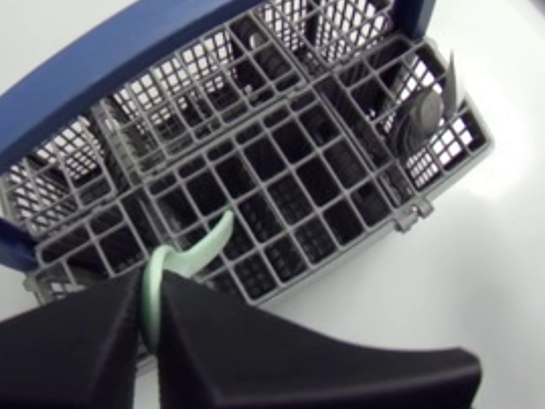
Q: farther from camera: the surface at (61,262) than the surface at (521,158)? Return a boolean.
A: False
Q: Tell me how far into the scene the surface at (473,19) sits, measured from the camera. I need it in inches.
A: 13.8 in.
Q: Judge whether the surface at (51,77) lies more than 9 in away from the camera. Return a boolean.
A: False
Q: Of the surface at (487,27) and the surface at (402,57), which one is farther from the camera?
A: The surface at (487,27).
